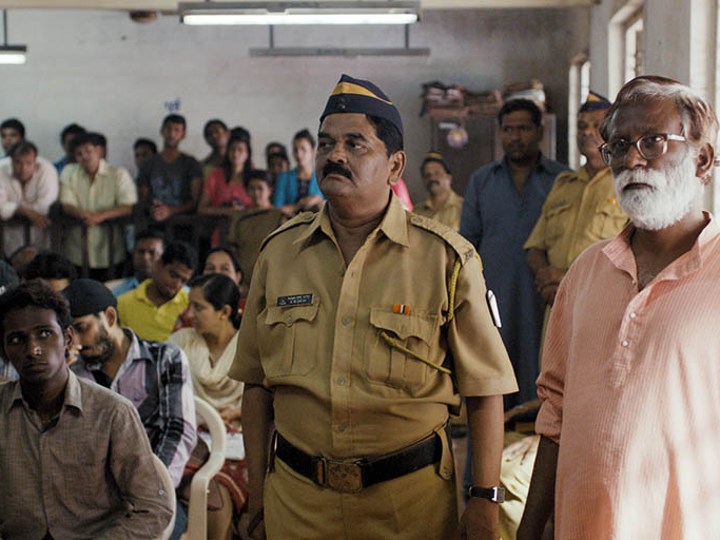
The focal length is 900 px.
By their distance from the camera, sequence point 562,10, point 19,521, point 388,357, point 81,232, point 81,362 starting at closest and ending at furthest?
1. point 388,357
2. point 19,521
3. point 81,362
4. point 81,232
5. point 562,10

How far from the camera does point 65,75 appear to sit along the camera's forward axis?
10.6 m

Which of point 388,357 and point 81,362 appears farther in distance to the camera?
point 81,362

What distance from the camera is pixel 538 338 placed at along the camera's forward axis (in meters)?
4.72

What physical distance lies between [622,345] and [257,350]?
975 mm

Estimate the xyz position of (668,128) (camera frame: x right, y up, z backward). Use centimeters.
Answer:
(61, 28, -176)

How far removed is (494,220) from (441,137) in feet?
17.5

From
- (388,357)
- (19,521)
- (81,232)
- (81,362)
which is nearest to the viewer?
(388,357)

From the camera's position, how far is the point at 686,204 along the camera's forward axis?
1.79 meters

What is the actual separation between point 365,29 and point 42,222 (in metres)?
4.45

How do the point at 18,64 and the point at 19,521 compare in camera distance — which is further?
the point at 18,64

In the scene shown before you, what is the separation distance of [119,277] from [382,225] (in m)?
6.56

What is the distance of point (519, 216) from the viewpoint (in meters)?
4.71

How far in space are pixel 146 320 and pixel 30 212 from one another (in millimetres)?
3450

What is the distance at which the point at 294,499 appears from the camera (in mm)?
2182

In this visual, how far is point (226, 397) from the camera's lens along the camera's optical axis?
4177 mm

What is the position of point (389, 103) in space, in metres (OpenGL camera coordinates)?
(0.08, 0.42, -2.28)

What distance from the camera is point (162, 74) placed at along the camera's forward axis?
1064cm

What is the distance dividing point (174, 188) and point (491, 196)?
470 cm

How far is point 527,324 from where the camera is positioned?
15.5 feet

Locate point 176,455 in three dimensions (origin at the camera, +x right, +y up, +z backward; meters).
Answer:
(-0.62, -0.63, -3.08)

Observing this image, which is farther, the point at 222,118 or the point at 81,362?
the point at 222,118

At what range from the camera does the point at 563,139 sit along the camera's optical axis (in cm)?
981
